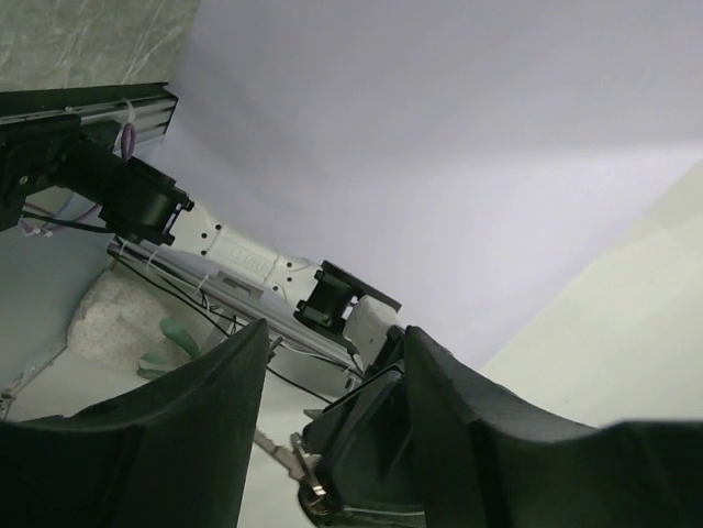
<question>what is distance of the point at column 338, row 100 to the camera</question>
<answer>73.7 centimeters</answer>
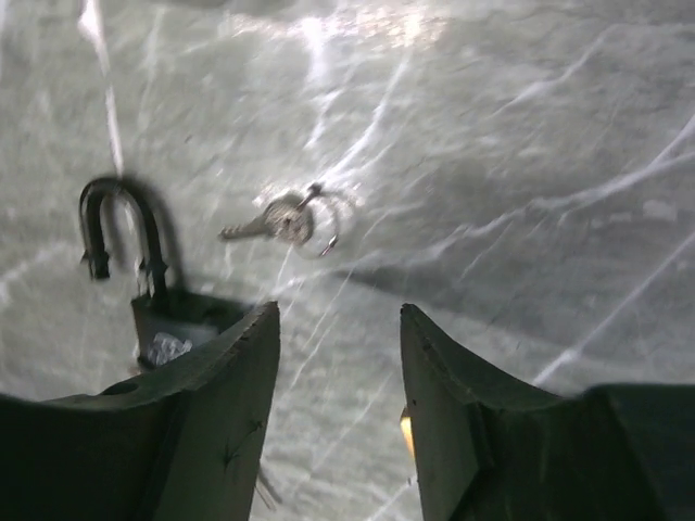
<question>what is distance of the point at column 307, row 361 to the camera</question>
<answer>19.3 centimeters</answer>
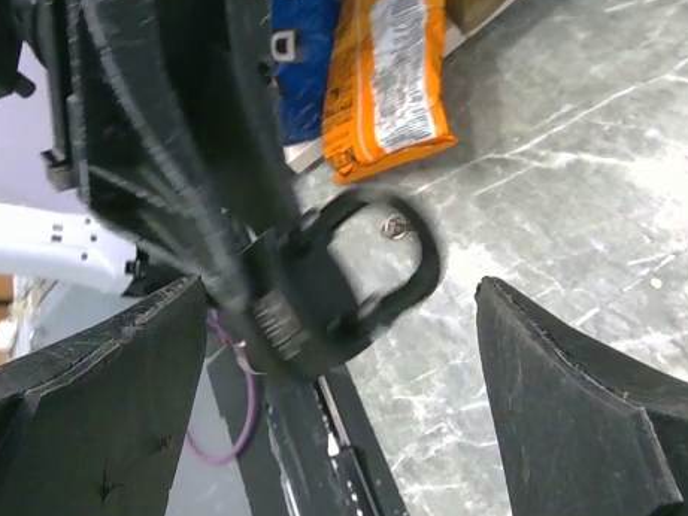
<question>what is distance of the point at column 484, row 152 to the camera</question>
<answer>50.6 centimeters</answer>
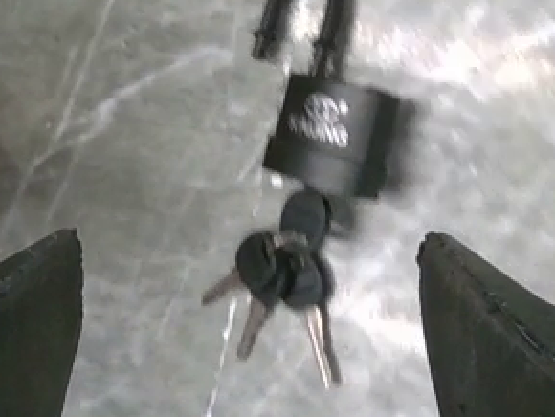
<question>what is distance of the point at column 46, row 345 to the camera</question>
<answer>12.5 centimeters</answer>
